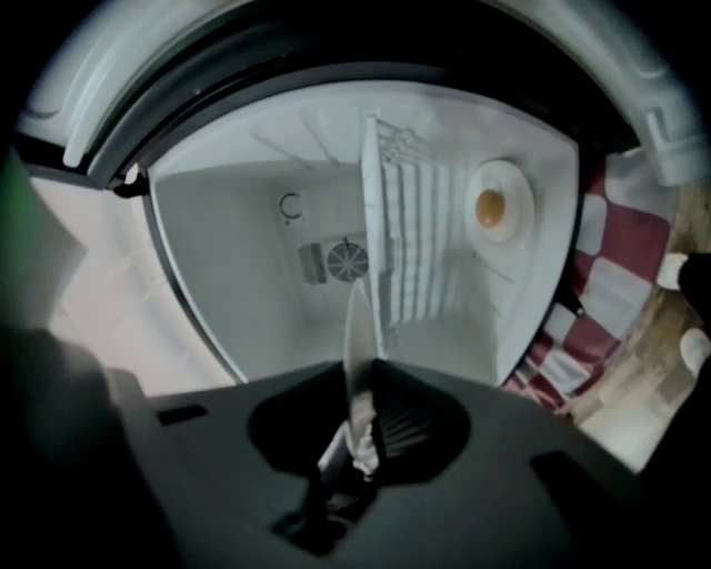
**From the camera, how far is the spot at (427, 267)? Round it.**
34 cm

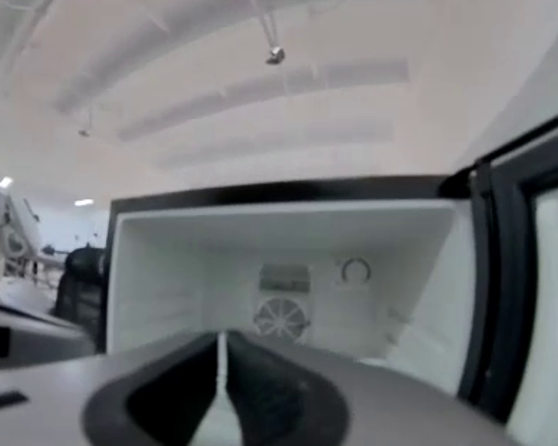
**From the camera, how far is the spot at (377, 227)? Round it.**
21 cm

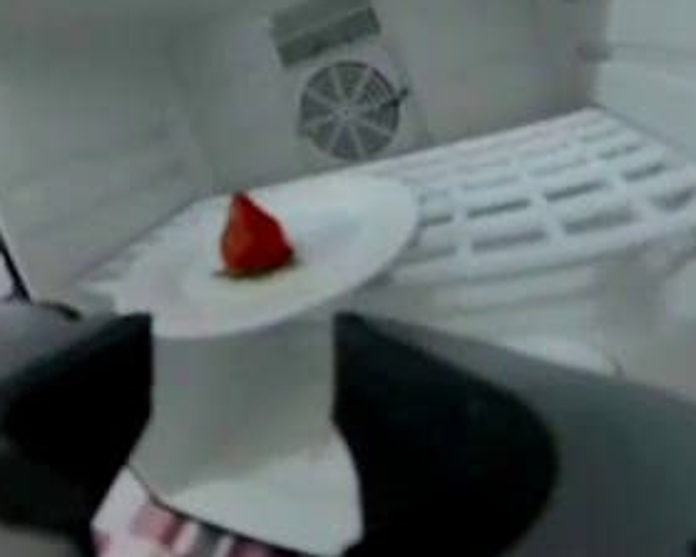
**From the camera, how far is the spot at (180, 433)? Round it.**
32 cm

